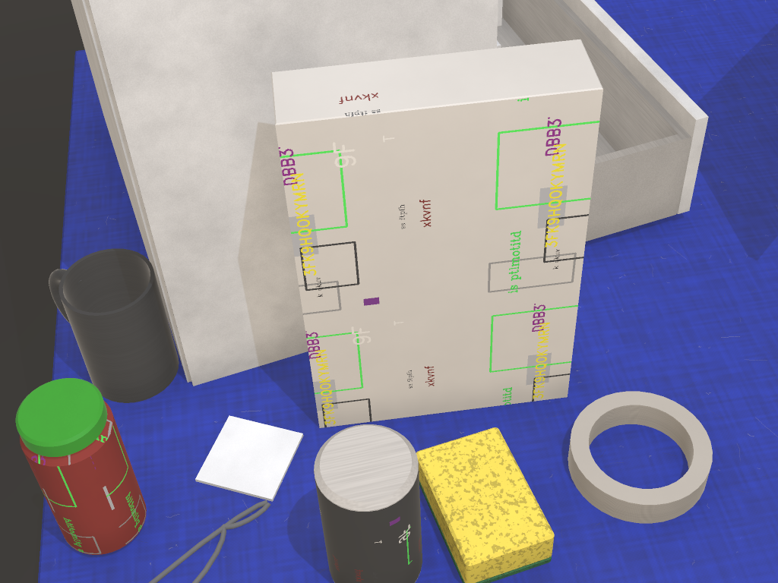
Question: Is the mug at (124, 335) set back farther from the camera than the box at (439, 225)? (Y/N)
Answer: Y

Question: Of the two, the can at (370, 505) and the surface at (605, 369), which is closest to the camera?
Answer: can at (370, 505)

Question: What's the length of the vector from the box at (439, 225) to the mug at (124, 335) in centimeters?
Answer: 27.1

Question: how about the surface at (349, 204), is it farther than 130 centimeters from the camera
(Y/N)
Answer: N

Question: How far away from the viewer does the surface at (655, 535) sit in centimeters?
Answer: 77.8

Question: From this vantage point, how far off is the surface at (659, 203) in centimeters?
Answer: 97.7

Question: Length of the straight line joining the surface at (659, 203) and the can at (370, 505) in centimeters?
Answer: 45.3

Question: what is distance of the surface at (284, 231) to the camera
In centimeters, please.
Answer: 81.5

